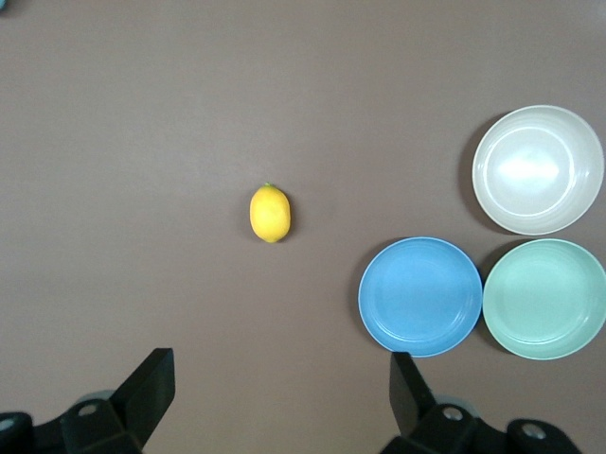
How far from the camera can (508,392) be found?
62.0 centimetres

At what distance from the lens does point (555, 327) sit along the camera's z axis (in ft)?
1.966

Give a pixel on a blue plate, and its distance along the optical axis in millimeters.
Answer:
(421,296), 605 millimeters

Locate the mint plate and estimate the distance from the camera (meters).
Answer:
(544,298), 0.596 meters

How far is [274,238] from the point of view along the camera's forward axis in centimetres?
56.8

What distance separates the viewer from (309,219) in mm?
606

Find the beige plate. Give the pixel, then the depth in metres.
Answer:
(537, 169), 0.575 metres

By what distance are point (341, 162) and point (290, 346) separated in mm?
323

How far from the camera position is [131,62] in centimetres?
59.2

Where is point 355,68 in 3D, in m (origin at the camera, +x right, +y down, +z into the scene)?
(0.079, -0.258, 0.580)

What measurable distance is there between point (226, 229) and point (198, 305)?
5.54 inches

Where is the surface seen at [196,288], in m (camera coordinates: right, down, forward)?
(-0.187, 0.099, 0.625)

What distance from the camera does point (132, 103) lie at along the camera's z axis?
599 millimetres

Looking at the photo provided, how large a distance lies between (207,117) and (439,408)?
577 millimetres

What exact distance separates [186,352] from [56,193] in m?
0.350

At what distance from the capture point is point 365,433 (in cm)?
63.8

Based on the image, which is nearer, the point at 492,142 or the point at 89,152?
the point at 492,142

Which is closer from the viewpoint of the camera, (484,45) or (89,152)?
(484,45)

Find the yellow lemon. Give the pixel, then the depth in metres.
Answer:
(271, 213), 0.546 metres

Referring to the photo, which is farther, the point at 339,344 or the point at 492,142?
the point at 339,344

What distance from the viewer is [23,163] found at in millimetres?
615
